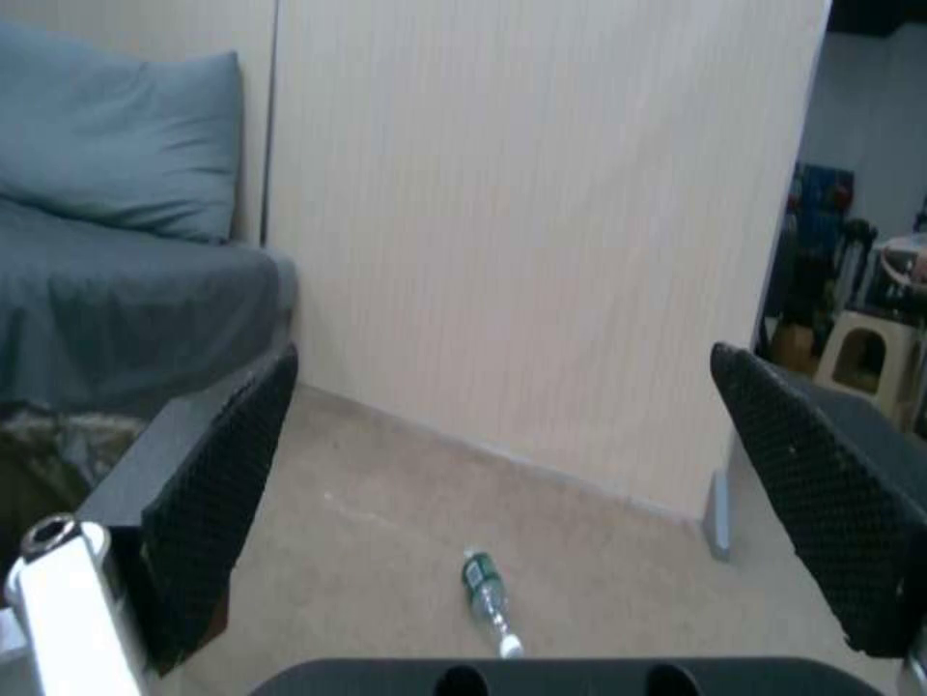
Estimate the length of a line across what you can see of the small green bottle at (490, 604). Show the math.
Real span ≈ 6.1 cm
Edges: (471, 611), (508, 599)
Span in pixels = √((508 - 471)² + (611 - 599)²) = 39 px
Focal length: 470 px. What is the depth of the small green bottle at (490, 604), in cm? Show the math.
Distance from the camera = focal length · real span / span in pixels = 470 · 6.1 / 39 = 73.5 cm
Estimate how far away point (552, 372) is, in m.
1.195
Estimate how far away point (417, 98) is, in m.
1.190
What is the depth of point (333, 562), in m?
0.772
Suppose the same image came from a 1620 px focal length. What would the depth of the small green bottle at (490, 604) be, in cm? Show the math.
Distance from the camera = focal length · real span / span in pixels = 1620 · 6.1 / 39 = 253.4 cm
